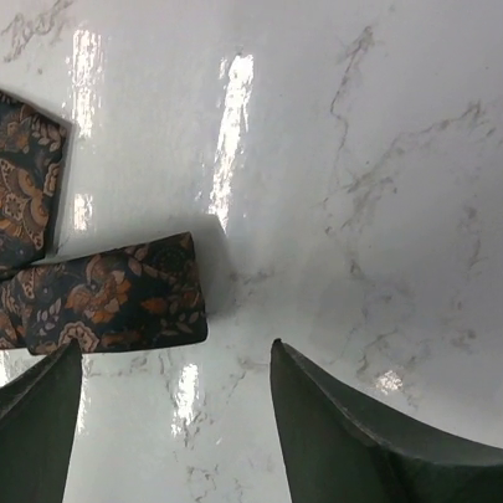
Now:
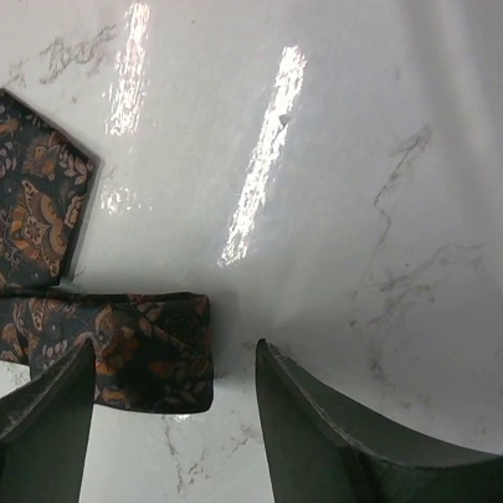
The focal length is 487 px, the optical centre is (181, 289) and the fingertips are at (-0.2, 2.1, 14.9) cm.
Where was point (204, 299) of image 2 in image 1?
[187, 235]
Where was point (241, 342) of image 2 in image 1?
[227, 274]
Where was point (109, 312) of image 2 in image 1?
[99, 259]
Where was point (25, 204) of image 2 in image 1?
[3, 182]
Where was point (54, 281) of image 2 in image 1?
[39, 255]
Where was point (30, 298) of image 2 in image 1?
[18, 272]
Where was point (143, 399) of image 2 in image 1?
[142, 337]
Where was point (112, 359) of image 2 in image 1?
[107, 305]
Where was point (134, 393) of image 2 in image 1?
[132, 332]
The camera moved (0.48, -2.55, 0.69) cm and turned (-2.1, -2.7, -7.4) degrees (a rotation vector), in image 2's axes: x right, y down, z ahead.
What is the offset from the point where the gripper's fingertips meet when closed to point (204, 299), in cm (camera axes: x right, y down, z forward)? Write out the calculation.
In image 1: (187, 235)
Lens distortion: small
Without the rotation = (187, 235) rotated by (2.1, 2.7, 7.4) degrees = (218, 219)
Disparity in y = 219 − 299 = -80 px
Pixels from centre = 219 − 289 = -70 px
Depth = (focal length × move down − pixels from centre × move ahead) / disparity = (487 × (-2.55) − (-70) × 0.69) / (-80) = (-1241.85 − (-48.3)) / (-80) = -1193.55 / (-80) = 14.9 cm
Right of the camera = (x − centre x) × depth / focal length = (204 − 181) × 14.9 / 487 = 0.7 cm
Down from the camera = (y − centre y) × depth / focal length = (299 − 289) × 14.9 / 487 = 0.3 cm
Offset = (right, down, depth) − fingertips = (0.7, 0.3, 14.9) − (-0.2, 2.1, 14.9) = (0.9, -1.8, 0.0) cm
Would closing now pinch that exact spot? maybe
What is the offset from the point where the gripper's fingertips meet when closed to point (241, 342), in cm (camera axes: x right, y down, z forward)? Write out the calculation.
In image 1: (227, 274)
Lens distortion: small
Without the rotation = (227, 274) rotated by (2.1, 2.7, 7.4) degrees = (253, 264)
Disparity in y = 264 − 342 = -78 px
Pixels from centre = 264 − 289 = -25 px
Depth = (focal length × move down − pixels from centre × move ahead) / disparity = (487 × (-2.55) − (-25) × 0.69) / (-78) = (-1241.85 − (-17.25)) / (-78) = -1224.6 / (-78) = 15.7 cm
Right of the camera = (x − centre x) × depth / focal length = (241 − 181) × 15.7 / 487 = 1.9 cm
Down from the camera = (y − centre y) × depth / focal length = (342 − 289) × 15.7 / 487 = 1.7 cm
Offset = (right, down, depth) − fingertips = (1.9, 1.7, 15.7) − (-0.2, 2.1, 14.9) = (2.1, -0.4, 0.8) cm
Would closing now pinch that exact spot? maybe
